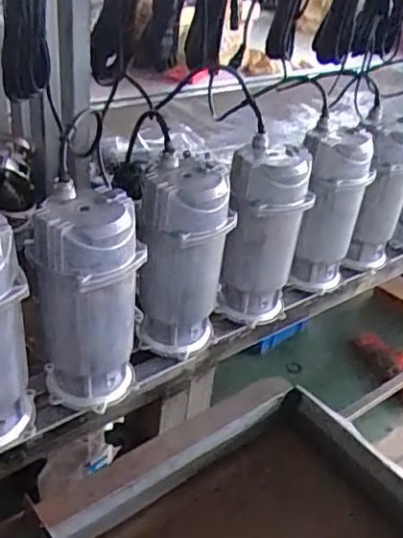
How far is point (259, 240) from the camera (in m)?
0.941
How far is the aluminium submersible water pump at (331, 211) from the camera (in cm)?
109.6
